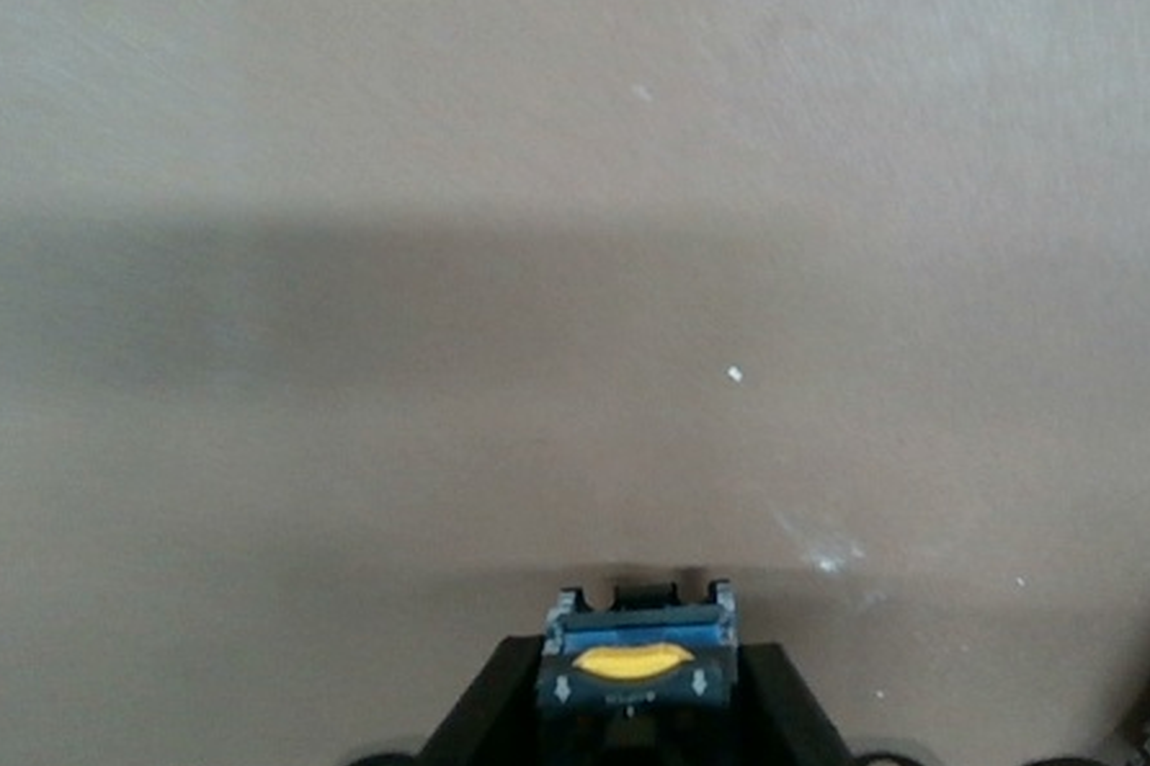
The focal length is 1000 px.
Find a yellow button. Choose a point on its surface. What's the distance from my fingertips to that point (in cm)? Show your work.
Where the fingertips would meet: at (646, 693), depth ≈ 16.4 cm
Yellow button: at (625, 664), depth ≈ 13.7 cm
Forward = object depth − fingertip depth = 13.7 − 16.4 = -2.7 cm
Right of the fingertips ≈ -0.1 cm
Down from the fingertips ≈ -1.4 cm
Straight-line distance = √(forward² + right² + down²) = √((-2.7)² + (-0.1)² + (-1.4)²) = 3.0 cm
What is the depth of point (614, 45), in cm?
16.6
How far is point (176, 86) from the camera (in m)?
0.166
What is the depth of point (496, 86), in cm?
16.7
